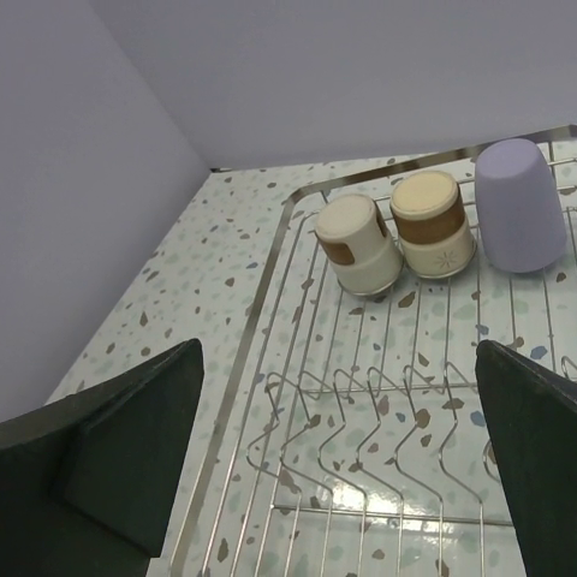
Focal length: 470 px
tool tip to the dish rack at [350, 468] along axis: 7.1 cm
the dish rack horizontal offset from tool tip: right 0.8 cm
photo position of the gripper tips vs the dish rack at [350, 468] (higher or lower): higher
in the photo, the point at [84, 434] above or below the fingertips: below
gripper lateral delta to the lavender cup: right 15.4 cm
